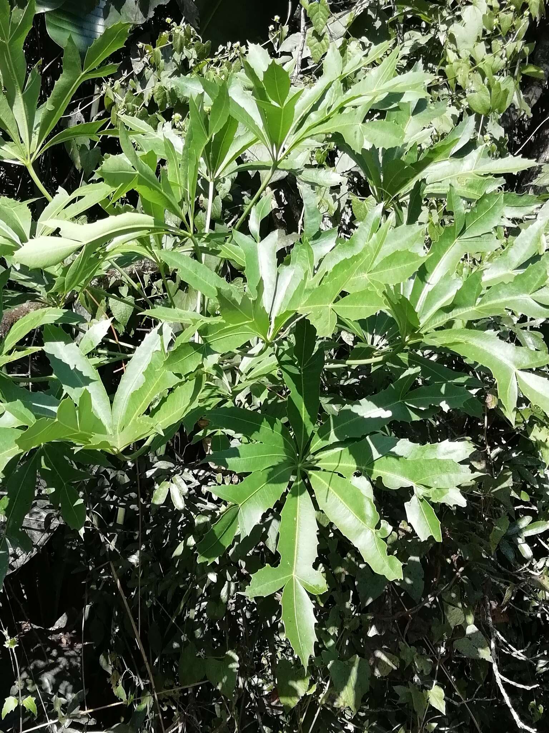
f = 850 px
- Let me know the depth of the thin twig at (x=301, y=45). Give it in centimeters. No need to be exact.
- Depth: 155 centimeters.
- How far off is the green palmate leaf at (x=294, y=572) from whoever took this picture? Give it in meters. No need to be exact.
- Its depth is about 0.92 meters.
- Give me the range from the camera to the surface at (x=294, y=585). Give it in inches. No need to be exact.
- Roughly 36 inches.
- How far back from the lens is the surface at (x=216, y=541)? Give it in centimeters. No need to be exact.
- I'd estimate 97 centimeters.
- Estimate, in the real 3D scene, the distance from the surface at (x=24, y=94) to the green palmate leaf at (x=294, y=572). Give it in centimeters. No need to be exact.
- I'd say 67 centimeters.
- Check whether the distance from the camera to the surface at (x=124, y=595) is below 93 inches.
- yep
